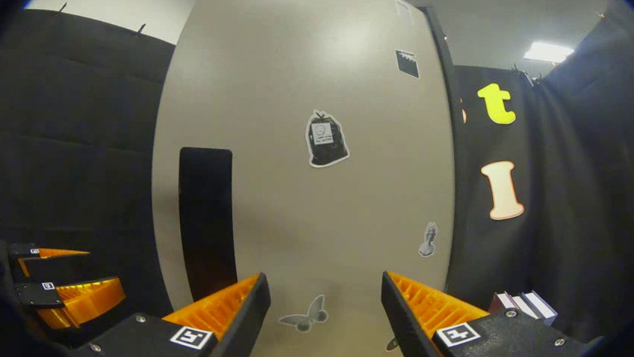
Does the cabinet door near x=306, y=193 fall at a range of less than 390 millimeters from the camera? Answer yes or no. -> yes
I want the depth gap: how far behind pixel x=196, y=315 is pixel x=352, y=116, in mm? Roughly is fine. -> 134 millimeters
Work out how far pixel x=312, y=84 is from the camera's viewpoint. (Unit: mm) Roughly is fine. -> 202 millimeters
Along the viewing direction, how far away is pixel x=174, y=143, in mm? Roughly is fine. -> 137 millimeters
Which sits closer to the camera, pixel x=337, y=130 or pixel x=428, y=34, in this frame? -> pixel x=337, y=130
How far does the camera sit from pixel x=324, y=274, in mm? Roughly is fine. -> 206 millimeters
